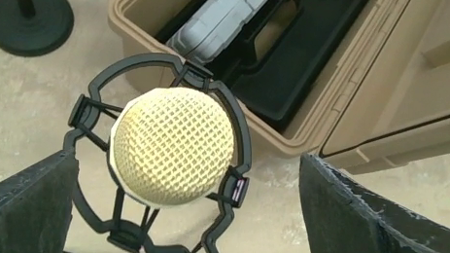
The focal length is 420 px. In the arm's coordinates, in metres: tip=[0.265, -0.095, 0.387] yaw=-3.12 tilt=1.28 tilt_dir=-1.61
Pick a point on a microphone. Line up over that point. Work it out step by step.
Microphone: pixel (172, 131)
Where the gripper would land: (189, 159)
Offset right in the picture: about -0.007 m
Offset up in the picture: about 0.009 m
Picture right, in the arm's axes = (cos(yaw), sin(yaw)) = (cos(-3.12), sin(-3.12)) = (-1.000, -0.022)
Picture up, in the arm's axes = (-sin(yaw), cos(yaw)) = (0.022, -1.000)
Move = offset right * picture right + offset up * picture up = -0.007 * (-1.000, -0.022) + 0.009 * (0.022, -1.000) = (0.007, -0.009) m
Goal = tip + move = (0.265, -0.095) + (0.007, -0.009) = (0.272, -0.104) m
Length of the move = sqrt(0.007^2 + (-0.009)^2) = 0.011 m
Lined up before the move (within 0.02 m)? 0.011 < 0.02, so yes
